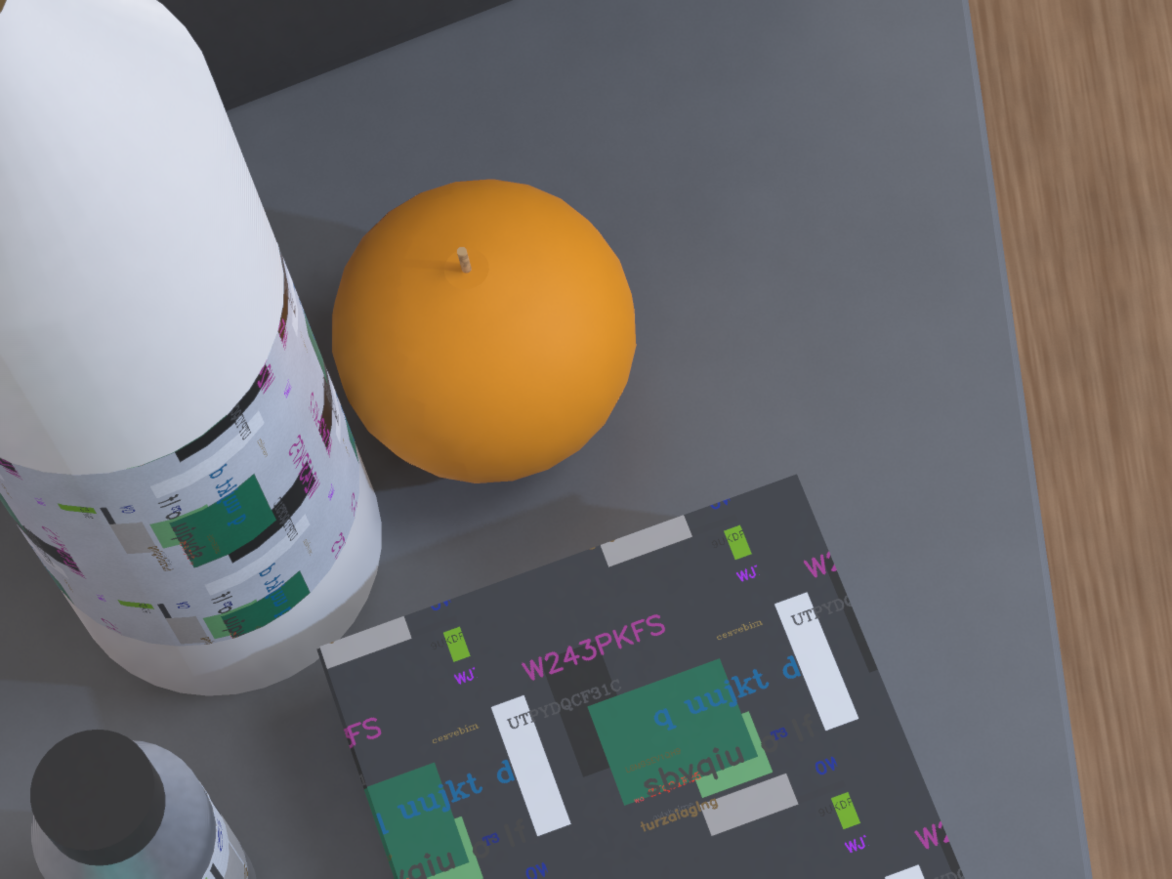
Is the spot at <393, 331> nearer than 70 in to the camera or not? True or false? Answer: true
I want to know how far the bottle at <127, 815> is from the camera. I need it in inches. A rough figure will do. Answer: approximately 31 in
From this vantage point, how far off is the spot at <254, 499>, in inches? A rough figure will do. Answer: approximately 31 in
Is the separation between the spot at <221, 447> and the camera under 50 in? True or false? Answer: true
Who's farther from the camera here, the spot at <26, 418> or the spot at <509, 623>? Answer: the spot at <509, 623>
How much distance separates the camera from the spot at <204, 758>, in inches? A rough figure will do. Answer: approximately 35 in
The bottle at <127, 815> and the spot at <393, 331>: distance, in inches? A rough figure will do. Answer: approximately 6 in
